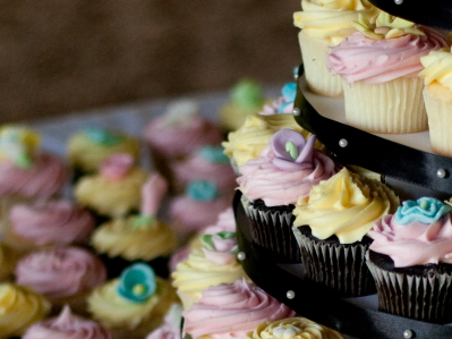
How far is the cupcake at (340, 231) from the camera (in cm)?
249.0
